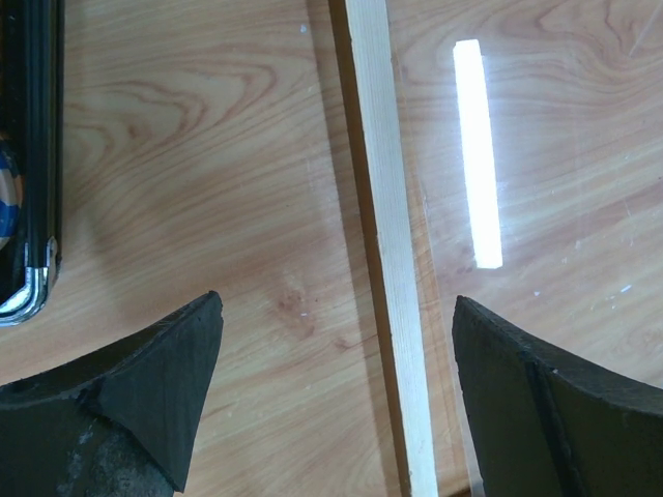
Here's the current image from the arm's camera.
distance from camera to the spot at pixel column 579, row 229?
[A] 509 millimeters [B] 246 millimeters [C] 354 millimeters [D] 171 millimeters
B
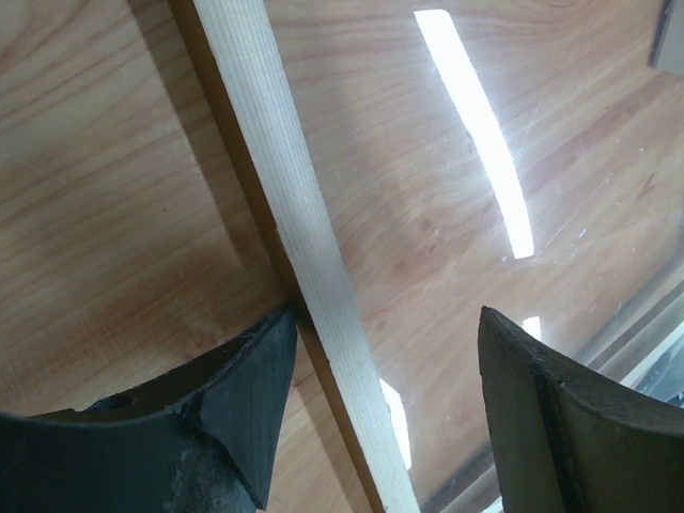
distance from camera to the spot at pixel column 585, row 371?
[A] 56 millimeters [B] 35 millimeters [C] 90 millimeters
C
